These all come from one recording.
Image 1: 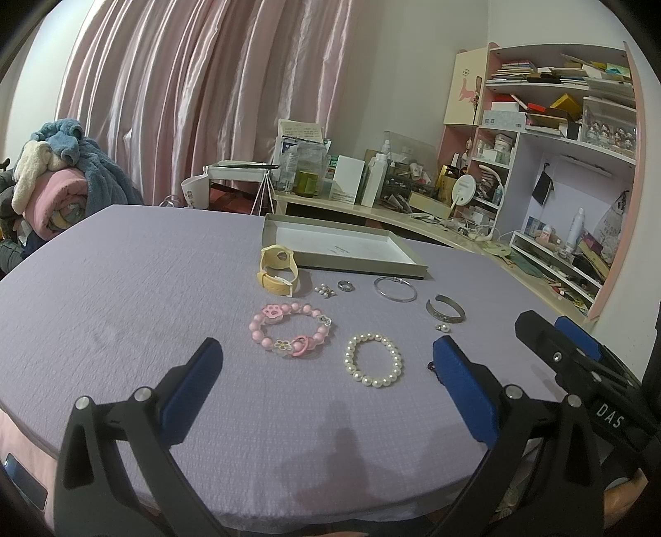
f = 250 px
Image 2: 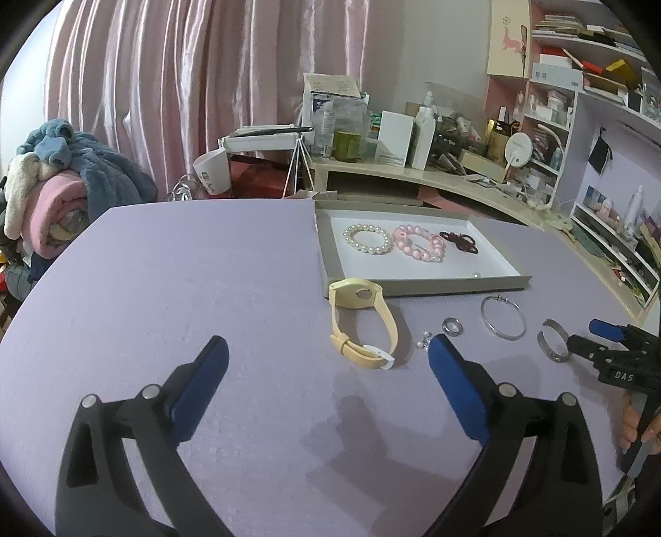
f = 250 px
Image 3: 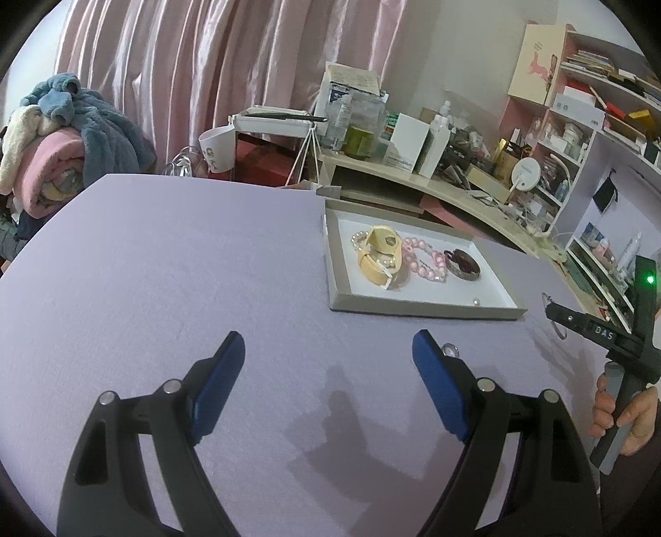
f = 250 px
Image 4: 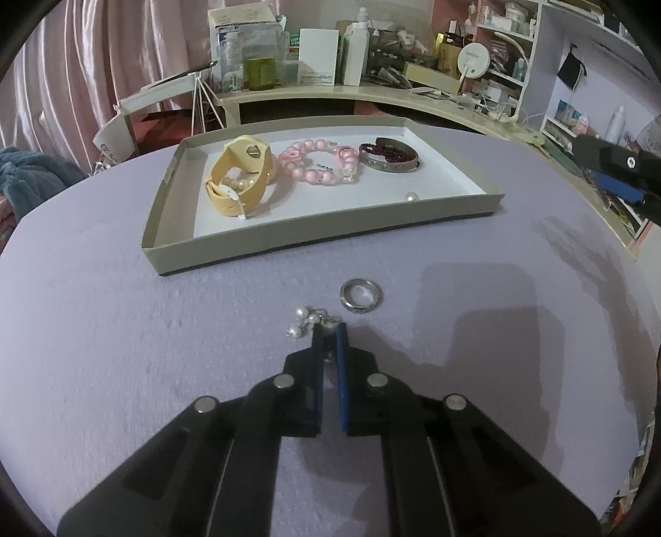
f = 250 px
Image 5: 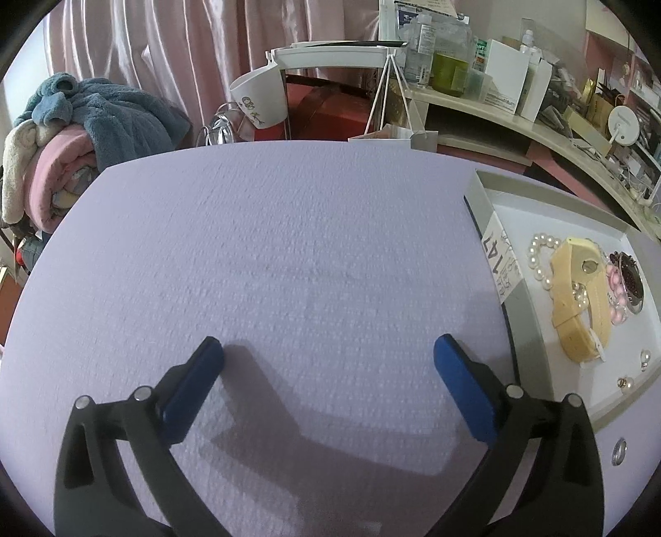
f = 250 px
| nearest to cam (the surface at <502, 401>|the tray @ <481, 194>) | surface at <502, 401> |
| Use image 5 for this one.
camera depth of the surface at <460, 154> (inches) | 19.9 |
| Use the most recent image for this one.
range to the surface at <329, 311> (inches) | 5.0 |
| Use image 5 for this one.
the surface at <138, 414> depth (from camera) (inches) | 2.1 |
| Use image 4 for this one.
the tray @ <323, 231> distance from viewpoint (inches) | 6.4 |
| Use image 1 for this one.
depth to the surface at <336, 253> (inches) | 18.9 |
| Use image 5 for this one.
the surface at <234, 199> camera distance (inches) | 7.1 |
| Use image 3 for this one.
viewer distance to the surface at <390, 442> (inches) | 6.2 |
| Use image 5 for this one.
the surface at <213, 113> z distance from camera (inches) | 27.8 |
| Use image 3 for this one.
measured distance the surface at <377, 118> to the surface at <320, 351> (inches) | 29.8 |
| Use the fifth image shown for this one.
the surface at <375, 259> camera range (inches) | 5.8 |
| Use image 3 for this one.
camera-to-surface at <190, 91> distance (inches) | 27.5 |
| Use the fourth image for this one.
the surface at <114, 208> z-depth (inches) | 7.8 |
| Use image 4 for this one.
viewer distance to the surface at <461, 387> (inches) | 4.5 |
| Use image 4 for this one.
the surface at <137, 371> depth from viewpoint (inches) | 4.2 |
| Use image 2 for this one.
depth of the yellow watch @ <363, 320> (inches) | 9.3 |
